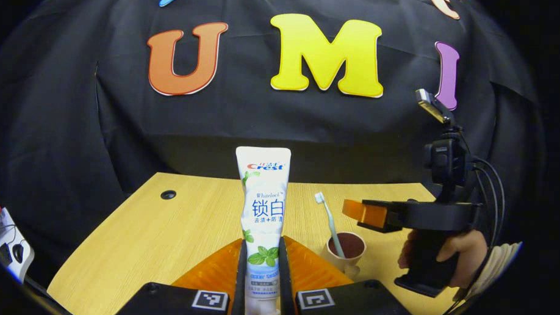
point column 164, row 77 depth from viewpoint - 0.50 meters
spatial distance point column 129, row 144 to point column 102, row 191 - 0.27 meters
Euclidean distance point column 120, row 74 to point column 375, row 63 - 0.87 meters
far object point column 120, row 74 vs point column 102, row 191 - Point column 102, row 191
point column 237, row 190 z distance from camera - 0.61 meters
point column 129, row 144 vs point column 375, row 63 nearer camera - Point column 375, row 63
